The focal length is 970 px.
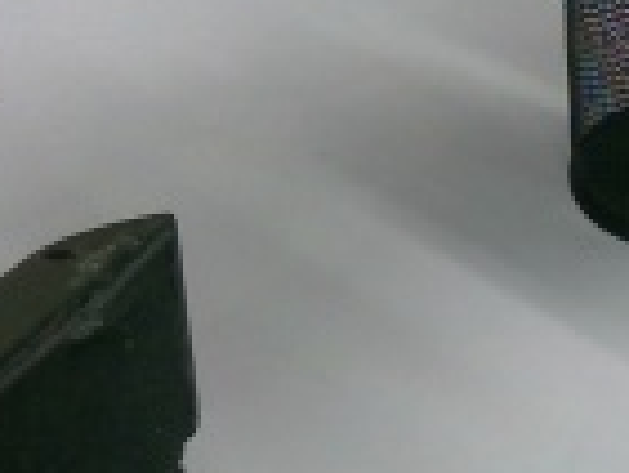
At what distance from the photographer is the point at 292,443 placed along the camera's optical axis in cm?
27.9

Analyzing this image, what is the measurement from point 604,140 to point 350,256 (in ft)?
0.31

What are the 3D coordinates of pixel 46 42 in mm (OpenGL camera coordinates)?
(-116, 88, -473)

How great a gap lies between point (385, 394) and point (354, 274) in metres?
0.05

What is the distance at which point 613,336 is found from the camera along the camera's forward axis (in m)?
0.28

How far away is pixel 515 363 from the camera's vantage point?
0.928 feet

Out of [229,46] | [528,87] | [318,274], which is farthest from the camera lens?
[229,46]

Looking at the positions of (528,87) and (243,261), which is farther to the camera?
(528,87)

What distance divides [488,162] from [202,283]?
0.11 meters

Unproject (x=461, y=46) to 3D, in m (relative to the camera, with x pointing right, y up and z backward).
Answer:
(0.064, 0.083, -0.419)

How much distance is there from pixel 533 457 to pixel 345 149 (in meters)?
0.16

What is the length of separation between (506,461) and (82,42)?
298mm

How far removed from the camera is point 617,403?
26.4cm

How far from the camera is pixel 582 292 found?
29.8cm

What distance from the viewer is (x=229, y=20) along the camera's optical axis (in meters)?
0.47

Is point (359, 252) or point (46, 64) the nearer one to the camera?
point (359, 252)

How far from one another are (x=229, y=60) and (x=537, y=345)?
0.702 feet

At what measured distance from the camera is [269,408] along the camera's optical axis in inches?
11.40

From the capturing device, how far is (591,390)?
26.9cm

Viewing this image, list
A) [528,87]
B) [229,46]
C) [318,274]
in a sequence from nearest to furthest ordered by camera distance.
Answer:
1. [318,274]
2. [528,87]
3. [229,46]

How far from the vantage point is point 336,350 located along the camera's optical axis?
301 millimetres

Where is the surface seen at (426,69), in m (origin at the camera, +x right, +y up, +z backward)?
(0.047, 0.071, -0.409)
